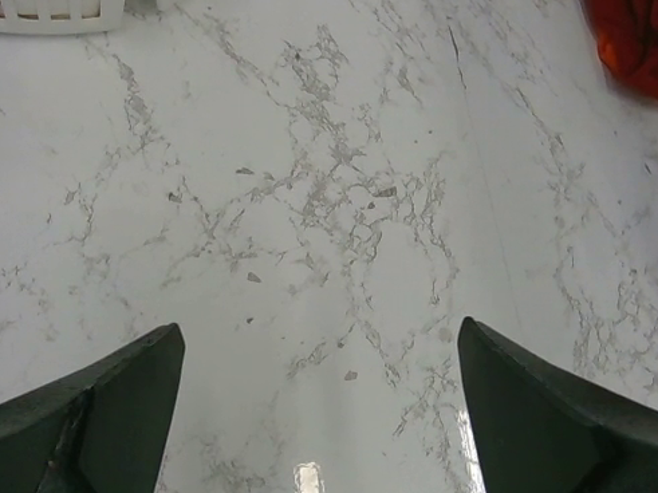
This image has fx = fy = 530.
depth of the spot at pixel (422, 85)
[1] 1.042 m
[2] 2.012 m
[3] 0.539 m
3

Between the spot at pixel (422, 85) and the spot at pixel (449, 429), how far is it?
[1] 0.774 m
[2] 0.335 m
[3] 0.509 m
2

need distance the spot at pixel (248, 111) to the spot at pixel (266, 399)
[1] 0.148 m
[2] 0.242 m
2

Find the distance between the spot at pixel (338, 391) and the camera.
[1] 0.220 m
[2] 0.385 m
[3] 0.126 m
2

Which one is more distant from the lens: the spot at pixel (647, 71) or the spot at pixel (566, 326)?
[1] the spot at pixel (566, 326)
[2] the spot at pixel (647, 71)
2

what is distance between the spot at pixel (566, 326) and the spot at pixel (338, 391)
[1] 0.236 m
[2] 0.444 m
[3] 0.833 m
1

